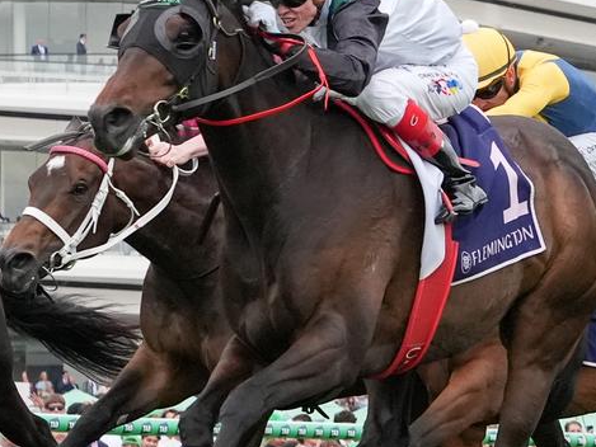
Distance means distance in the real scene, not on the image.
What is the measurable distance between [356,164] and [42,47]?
49.5 metres

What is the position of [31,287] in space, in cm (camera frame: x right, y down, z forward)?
(-98, 23, 1288)

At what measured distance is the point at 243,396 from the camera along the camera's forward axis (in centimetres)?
970

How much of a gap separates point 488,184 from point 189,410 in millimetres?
1625

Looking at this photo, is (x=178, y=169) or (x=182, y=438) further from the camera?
(x=178, y=169)

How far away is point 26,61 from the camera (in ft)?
195

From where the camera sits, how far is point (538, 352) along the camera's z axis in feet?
40.5

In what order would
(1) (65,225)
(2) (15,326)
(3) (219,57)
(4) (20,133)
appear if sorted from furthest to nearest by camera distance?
(4) (20,133), (2) (15,326), (1) (65,225), (3) (219,57)

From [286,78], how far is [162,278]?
10.2 feet

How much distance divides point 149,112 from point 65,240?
326 centimetres

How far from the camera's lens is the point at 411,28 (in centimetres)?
1157

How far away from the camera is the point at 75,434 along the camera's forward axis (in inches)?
496

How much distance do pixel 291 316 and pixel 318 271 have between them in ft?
0.51

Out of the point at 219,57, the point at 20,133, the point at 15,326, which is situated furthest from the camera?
the point at 20,133

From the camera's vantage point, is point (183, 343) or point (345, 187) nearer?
point (345, 187)

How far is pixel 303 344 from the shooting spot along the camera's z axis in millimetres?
10023

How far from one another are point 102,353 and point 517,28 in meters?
52.4

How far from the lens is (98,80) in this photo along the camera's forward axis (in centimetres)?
5866

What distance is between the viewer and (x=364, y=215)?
10.6 metres

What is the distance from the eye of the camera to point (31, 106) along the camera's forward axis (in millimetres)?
57636

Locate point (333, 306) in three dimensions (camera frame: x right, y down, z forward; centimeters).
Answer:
(10, 24, 1024)

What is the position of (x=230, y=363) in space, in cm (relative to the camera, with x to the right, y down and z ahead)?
(-21, 43, 1085)
